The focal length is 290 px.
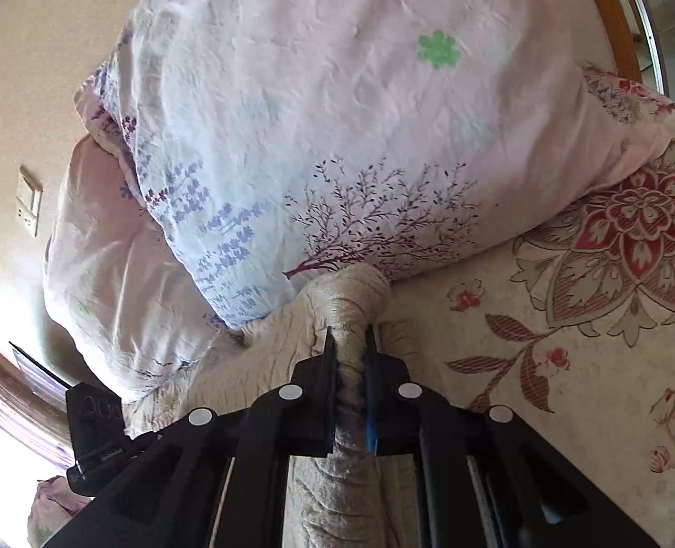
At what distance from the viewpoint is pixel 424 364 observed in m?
0.179

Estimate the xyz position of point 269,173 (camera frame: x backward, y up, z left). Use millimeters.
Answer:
(-176, 63, 44)

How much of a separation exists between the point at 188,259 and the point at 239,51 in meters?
0.197

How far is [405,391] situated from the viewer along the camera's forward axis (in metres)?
0.077

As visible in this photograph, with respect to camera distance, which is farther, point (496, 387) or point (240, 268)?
point (240, 268)

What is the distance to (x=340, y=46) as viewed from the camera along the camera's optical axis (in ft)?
0.406

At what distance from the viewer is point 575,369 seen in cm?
10.9

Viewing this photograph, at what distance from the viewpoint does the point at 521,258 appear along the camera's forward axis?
6.61 inches

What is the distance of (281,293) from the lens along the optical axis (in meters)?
0.233

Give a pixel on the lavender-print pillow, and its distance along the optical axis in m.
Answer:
[351, 131], 0.146 m

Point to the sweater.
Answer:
[351,303]

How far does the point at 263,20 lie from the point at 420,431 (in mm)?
217

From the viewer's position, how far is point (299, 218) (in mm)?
185

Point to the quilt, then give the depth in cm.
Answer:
[589, 322], 11.5 cm

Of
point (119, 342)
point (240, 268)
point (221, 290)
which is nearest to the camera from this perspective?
point (240, 268)

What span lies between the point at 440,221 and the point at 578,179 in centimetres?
10.1

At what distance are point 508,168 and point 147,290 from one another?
0.387 m

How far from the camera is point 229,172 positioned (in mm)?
188

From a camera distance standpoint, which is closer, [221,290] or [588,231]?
[588,231]

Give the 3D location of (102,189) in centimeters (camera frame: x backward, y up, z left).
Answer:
(-25.2, 9.4, 27.9)
